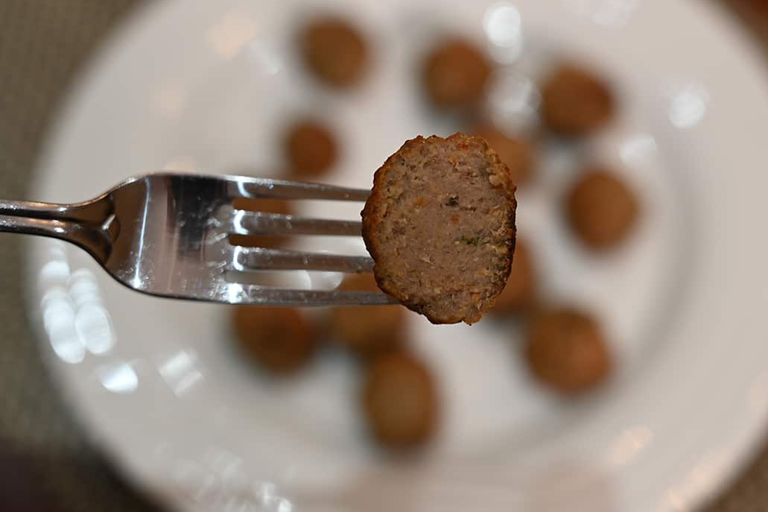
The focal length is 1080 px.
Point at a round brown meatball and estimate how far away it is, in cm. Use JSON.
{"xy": [442, 226], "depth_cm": 19.9}
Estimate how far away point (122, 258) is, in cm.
20.8
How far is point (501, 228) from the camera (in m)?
0.20
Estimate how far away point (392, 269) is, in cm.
19.8
